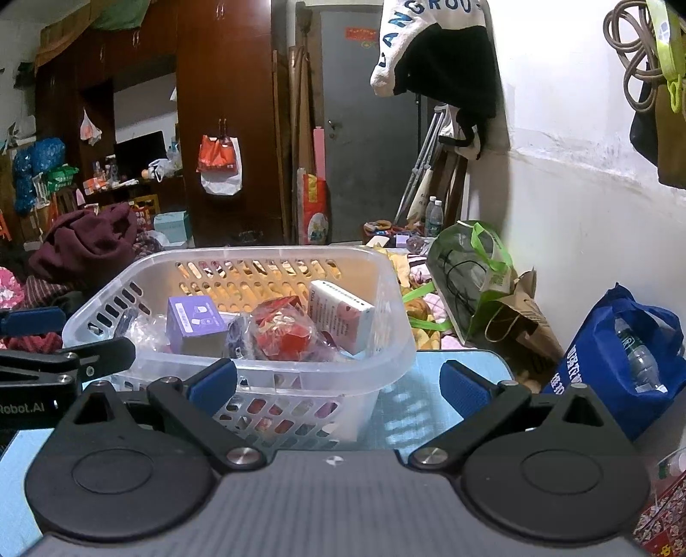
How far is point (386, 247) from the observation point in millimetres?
1444

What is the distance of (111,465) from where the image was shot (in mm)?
42

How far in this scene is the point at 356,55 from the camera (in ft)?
6.528

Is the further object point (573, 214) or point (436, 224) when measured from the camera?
point (436, 224)

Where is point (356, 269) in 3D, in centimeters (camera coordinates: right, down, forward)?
(1.7, -1.8, 32.6)

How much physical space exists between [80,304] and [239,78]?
1.886 metres

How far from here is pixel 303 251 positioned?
1.077ft

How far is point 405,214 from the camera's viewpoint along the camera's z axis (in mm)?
1760

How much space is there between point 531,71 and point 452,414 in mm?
984

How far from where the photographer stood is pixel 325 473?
52 millimetres

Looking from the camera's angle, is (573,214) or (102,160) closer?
(573,214)

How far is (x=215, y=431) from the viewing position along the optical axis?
2.54 inches

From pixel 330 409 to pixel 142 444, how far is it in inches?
6.44

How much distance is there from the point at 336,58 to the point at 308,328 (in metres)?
2.512

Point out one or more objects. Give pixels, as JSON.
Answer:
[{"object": "clear plastic basket", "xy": [386, 274]}]

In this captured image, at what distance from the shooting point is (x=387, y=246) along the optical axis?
1.456m

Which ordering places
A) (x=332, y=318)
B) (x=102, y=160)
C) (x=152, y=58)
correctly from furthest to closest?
(x=102, y=160)
(x=152, y=58)
(x=332, y=318)

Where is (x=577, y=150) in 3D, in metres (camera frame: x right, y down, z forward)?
(0.573, -0.328, 0.561)
